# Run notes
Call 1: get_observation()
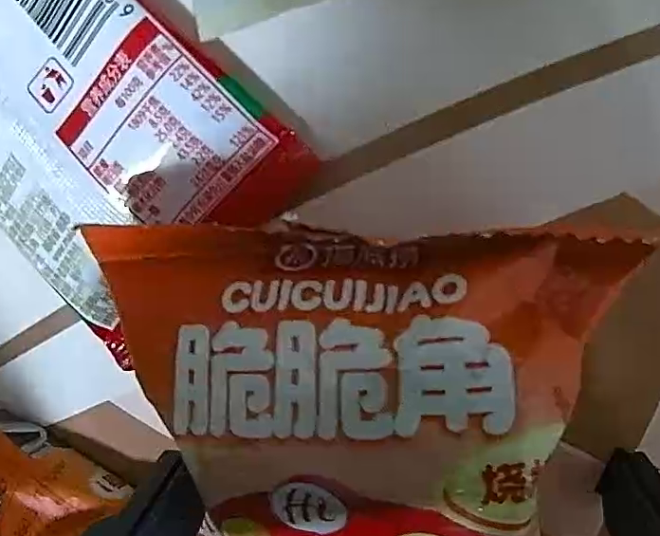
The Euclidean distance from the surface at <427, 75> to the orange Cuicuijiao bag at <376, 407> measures 2.4 inches.
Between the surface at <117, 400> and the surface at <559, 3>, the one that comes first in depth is the surface at <559, 3>.
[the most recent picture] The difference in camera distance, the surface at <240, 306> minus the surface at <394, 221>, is -1.1 inches.
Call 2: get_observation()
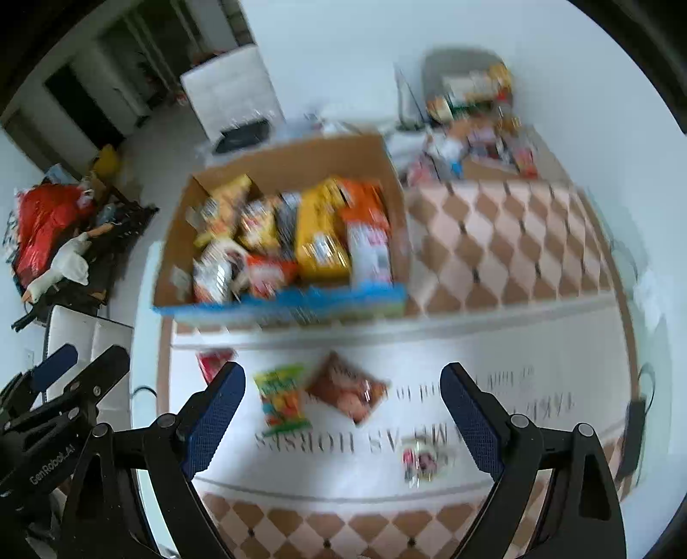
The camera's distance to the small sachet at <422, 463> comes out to 11.1 inches.
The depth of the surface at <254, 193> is 17.4 inches.
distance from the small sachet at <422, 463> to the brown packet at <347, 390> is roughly 5.7 inches
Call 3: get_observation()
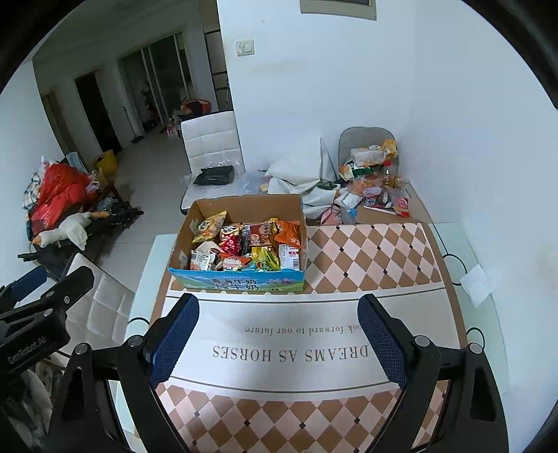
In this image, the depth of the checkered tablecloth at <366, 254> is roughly 23.5 inches.
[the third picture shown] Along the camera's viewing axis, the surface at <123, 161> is 116.8 inches out.
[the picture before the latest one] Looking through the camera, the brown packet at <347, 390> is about 13.0 inches away.
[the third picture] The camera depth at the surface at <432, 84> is 23.9 inches.
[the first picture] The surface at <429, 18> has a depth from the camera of 4.0 inches.
